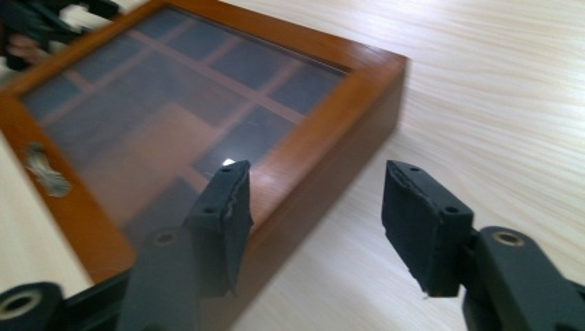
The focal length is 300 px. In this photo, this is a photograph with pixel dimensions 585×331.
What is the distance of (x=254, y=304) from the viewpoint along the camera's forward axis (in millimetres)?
175

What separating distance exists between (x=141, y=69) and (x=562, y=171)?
1.006ft

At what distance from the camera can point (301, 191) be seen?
157 millimetres

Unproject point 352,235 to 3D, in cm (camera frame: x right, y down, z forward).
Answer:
(3.8, 4.4, 18.9)

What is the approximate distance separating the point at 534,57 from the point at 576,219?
0.145 meters

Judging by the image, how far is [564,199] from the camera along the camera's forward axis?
0.179 meters

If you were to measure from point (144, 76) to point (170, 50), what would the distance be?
0.034 metres

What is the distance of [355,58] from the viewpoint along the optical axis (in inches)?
7.73

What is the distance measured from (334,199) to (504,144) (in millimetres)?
125

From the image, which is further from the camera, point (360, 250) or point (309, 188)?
point (360, 250)

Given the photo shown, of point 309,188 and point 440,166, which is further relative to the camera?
point 440,166

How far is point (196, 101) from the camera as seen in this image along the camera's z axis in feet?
0.673

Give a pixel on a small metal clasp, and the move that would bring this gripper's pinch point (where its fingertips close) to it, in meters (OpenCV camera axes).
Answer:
(43,168), offset (-0.157, -0.004, 0.065)

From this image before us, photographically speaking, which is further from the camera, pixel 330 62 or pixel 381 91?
pixel 330 62

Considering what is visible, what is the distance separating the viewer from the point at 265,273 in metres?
0.169

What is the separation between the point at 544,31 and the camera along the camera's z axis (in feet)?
0.851

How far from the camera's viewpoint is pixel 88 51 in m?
0.266

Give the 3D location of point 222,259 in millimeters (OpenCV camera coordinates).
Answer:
(-17, 23, 74)
